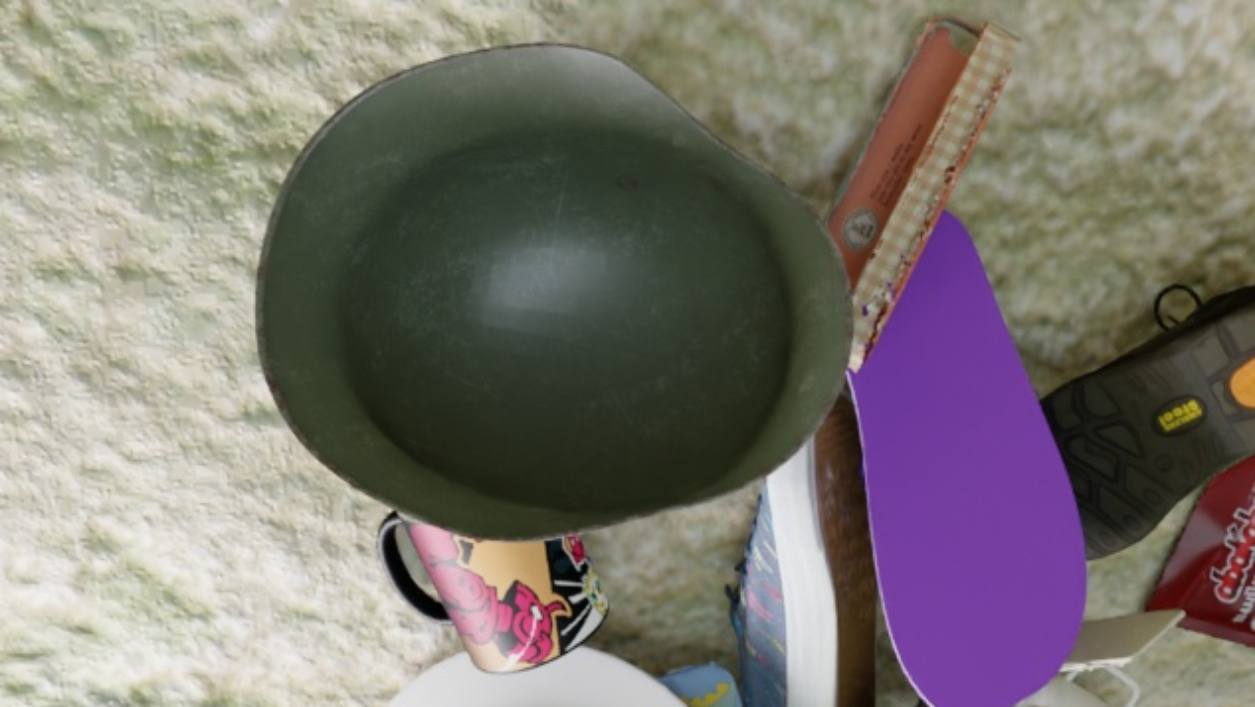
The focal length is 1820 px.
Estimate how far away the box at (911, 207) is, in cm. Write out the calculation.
Edge pixels: (1012, 35), (848, 367)
True size ≈ 18.4 cm
Size in pixels = √((1012 − 848)² + (367 − 35)²) = 370 px
Depth = focal length × true size ÷ size in pixels = 1820 × 18.4 ÷ 370 = 90.5 cm
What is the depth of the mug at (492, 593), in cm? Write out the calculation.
Edge pixels: (391, 581), (607, 607)
True size ≈ 11.8 cm
Size in pixels = √((607 − 391)² + (607 − 581)²) = 218 px
Depth = focal length × true size ÷ size in pixels = 1820 × 11.8 ÷ 218 = 98.5 cm
